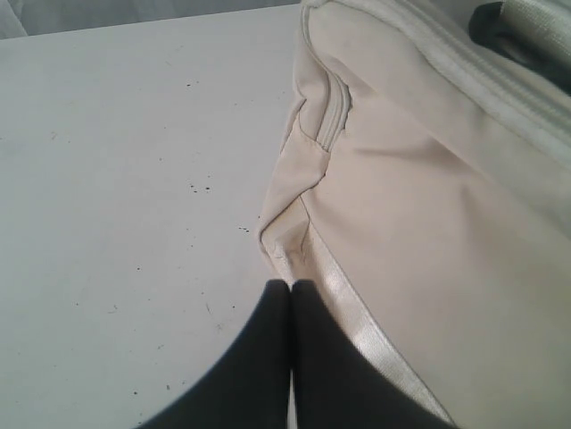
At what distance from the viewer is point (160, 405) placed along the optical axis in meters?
0.245

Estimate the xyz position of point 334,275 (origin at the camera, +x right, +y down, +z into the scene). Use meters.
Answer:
(0.028, 0.046, 0.251)

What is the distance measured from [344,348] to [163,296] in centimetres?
23.4

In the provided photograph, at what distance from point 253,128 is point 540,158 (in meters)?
0.323

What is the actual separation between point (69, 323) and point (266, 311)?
0.242m

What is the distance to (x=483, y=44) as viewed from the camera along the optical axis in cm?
14.8

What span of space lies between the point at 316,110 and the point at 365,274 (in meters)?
0.102

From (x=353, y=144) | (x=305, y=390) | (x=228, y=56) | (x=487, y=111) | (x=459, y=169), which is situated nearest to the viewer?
(x=305, y=390)

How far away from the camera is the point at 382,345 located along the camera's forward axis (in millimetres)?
220

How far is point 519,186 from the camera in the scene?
4.96 inches

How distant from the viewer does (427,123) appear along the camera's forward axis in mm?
141

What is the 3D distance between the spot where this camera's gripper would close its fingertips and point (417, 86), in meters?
0.079

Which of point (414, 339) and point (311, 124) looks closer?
point (414, 339)

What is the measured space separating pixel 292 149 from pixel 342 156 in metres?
0.047

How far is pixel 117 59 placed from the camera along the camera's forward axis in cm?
57.4

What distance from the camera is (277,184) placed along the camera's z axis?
12.29 inches

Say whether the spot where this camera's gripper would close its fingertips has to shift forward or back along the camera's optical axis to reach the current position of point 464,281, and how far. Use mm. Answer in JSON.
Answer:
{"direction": "forward", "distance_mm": 73}

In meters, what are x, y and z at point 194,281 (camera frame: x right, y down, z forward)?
(-0.061, 0.059, 0.301)

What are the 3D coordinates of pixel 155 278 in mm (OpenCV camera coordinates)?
(-89, 58, 306)

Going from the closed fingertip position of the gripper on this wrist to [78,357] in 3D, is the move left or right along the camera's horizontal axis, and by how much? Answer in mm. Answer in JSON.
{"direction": "left", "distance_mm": 127}

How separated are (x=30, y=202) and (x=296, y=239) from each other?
24.6 centimetres

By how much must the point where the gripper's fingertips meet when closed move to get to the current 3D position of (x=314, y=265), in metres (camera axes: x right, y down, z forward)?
(0.016, 0.011, 0.145)

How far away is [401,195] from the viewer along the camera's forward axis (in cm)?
22.8

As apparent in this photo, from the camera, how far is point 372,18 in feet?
0.486

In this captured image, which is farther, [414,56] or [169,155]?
[169,155]

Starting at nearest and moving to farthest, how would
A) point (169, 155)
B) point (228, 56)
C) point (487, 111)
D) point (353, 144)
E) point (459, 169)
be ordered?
point (487, 111), point (459, 169), point (353, 144), point (169, 155), point (228, 56)
